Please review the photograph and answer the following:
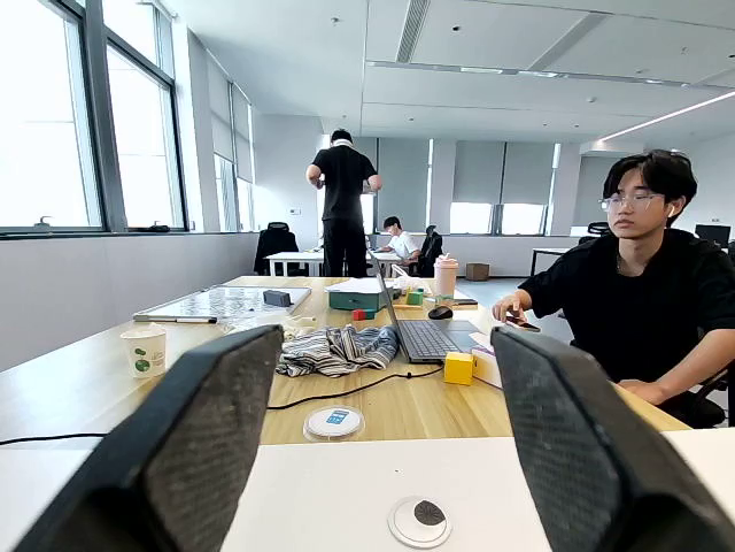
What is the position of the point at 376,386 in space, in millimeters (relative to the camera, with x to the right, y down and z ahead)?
(-7, 158, 659)

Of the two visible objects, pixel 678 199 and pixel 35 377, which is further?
pixel 678 199

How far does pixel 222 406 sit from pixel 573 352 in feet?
0.230

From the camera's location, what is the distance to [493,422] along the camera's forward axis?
0.543m

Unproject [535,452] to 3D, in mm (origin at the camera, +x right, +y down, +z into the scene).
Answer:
(33, 31, 74)

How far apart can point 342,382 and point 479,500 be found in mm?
362

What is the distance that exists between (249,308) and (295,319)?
30.9 centimetres

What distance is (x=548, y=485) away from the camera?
6.9 centimetres

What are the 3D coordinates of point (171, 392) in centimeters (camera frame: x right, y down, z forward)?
(-3.6, 1.5, 6.1)

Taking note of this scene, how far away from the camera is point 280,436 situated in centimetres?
49.7

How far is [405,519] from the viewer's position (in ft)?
1.106

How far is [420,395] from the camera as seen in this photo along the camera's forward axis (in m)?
0.629

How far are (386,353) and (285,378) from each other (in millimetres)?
232

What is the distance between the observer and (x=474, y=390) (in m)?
0.653

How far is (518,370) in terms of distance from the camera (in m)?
0.080

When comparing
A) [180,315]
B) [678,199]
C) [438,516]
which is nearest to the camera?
[438,516]

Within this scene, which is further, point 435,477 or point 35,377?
point 35,377

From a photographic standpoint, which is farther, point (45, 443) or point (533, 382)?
point (45, 443)

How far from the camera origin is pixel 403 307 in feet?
4.338

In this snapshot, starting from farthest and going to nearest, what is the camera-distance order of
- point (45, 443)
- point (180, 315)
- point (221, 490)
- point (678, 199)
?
1. point (180, 315)
2. point (678, 199)
3. point (45, 443)
4. point (221, 490)

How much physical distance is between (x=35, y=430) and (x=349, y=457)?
0.453 meters

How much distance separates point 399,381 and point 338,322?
438 millimetres

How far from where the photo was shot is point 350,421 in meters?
0.530
